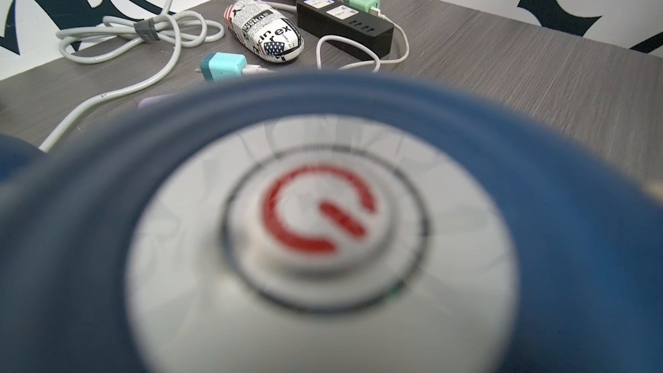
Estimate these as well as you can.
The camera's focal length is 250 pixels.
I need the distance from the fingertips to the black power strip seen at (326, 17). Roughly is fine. ~40 cm
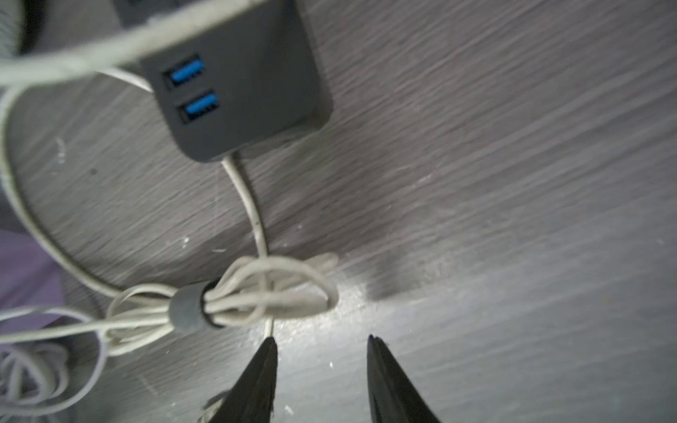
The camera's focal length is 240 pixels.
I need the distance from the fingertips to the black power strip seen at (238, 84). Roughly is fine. ~9 cm
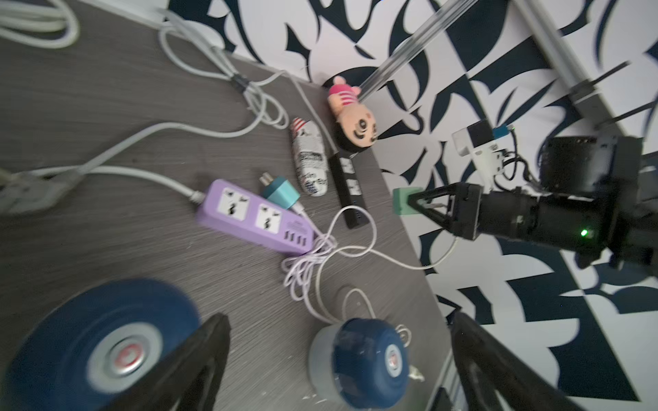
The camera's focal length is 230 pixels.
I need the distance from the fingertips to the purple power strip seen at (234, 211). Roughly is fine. ~23 cm
